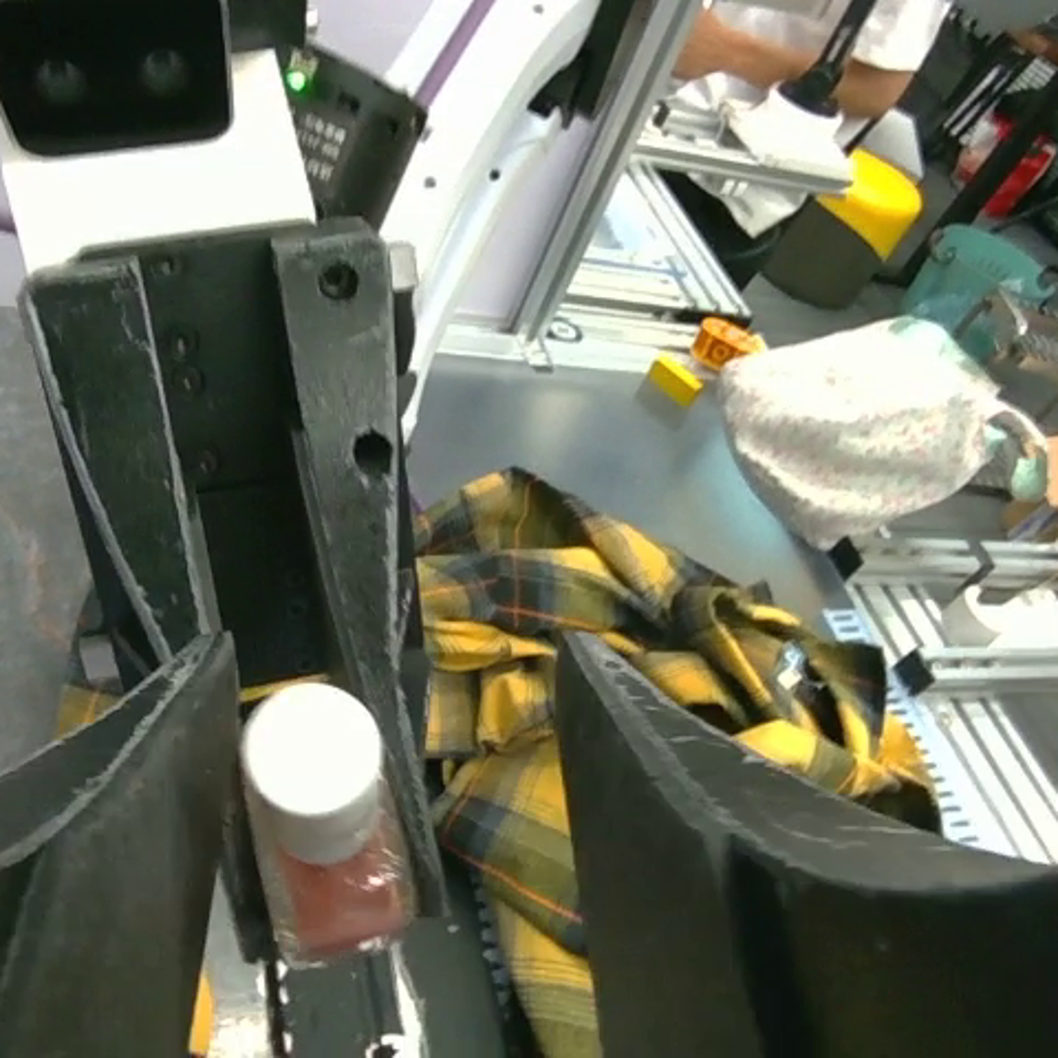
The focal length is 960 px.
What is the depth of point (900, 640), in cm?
76.2
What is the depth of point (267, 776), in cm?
10.9
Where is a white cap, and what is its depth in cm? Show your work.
Position in the image: (314, 737)
Edge pixels: (245, 774), (380, 774)
Size in pixels = 380 − 245 = 135 px
True size ≈ 1.6 cm
Depth = focal length × true size ÷ size in pixels = 960 × 1.6 ÷ 135 = 11.4 cm
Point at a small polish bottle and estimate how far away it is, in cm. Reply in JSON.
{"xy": [327, 832], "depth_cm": 11.8}
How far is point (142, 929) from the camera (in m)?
0.094
